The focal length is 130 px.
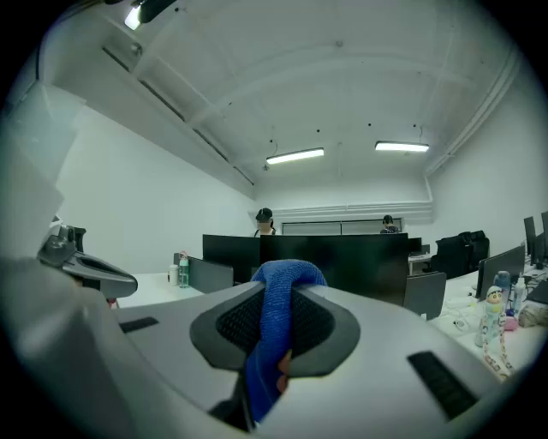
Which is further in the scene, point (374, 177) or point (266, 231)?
point (374, 177)

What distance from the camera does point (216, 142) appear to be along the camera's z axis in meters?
2.716

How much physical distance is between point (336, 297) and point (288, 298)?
1.54 inches

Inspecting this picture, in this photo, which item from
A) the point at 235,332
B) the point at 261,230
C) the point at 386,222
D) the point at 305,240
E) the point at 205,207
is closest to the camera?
the point at 235,332

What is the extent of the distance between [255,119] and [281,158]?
3.085 ft

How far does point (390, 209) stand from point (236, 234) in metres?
3.902

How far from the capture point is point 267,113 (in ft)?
6.694

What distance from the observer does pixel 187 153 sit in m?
2.104

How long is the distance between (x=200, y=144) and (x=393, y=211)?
4.836 metres

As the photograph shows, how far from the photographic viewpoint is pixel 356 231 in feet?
10.670

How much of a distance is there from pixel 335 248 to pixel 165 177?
7.875 ft

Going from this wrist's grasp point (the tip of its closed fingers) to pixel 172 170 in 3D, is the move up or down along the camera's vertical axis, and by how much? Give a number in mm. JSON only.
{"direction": "up", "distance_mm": 860}

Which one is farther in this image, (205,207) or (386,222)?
(205,207)

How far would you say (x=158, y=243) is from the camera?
1463 millimetres

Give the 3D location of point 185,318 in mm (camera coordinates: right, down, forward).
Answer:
(-45, 48, 45)

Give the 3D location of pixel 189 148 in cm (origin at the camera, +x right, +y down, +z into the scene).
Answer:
(-179.3, -142.8, 213.8)

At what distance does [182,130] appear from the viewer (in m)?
1.939

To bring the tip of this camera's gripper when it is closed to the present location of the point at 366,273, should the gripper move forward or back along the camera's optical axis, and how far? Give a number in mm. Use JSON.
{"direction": "forward", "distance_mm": 289}

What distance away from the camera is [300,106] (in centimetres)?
186.1

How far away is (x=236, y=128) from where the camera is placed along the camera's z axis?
2360mm

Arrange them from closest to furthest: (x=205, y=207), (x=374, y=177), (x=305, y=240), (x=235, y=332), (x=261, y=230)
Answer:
1. (x=235, y=332)
2. (x=305, y=240)
3. (x=261, y=230)
4. (x=205, y=207)
5. (x=374, y=177)

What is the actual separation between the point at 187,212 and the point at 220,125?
1928 millimetres

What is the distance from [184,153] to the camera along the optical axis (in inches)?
79.88

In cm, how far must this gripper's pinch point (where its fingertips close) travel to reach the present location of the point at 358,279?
45.4

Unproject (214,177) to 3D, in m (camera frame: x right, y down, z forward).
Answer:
(-1.409, -0.914, 2.631)

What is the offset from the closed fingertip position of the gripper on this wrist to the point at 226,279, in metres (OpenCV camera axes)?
(-0.327, 0.336, 0.657)
